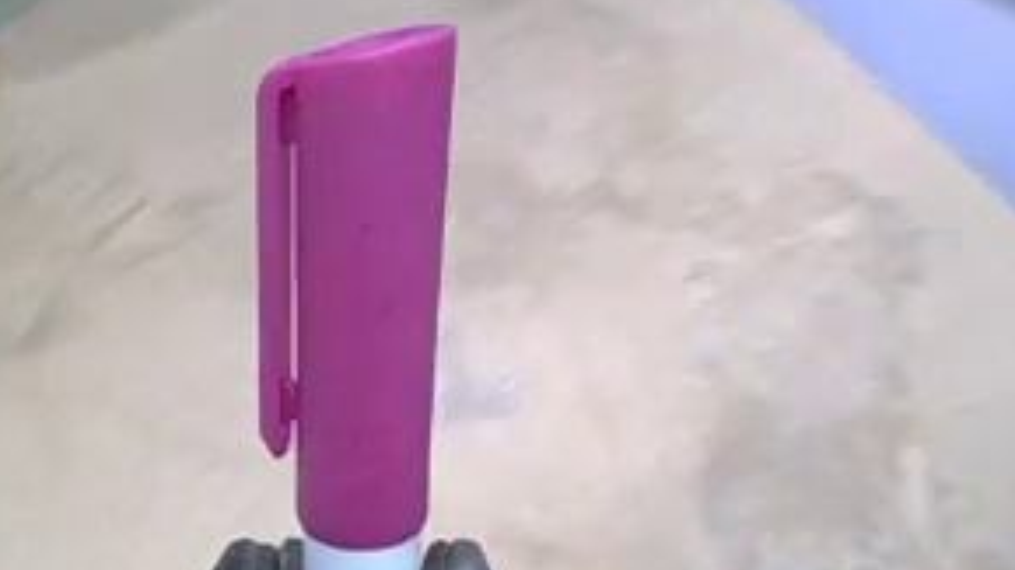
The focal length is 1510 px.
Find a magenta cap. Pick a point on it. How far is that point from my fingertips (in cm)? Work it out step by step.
Where the fingertips would meet: pixel (376, 567), depth: about 14.8 cm
Magenta cap: pixel (351, 99), depth: about 11.1 cm
Ahead = object depth - fingertip depth = 11.1 - 14.8 = -3.7 cm
Right of the fingertips: about 0.0 cm
Down from the fingertips: about -4.0 cm
Distance = sqrt(ahead^2 + right^2 + down^2) = sqrt((-3.7)^2 + 0.0^2 + (-4.0)^2) = 5.4 cm
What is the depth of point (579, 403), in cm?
56.7
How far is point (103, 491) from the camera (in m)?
0.47
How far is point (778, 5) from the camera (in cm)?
79.2
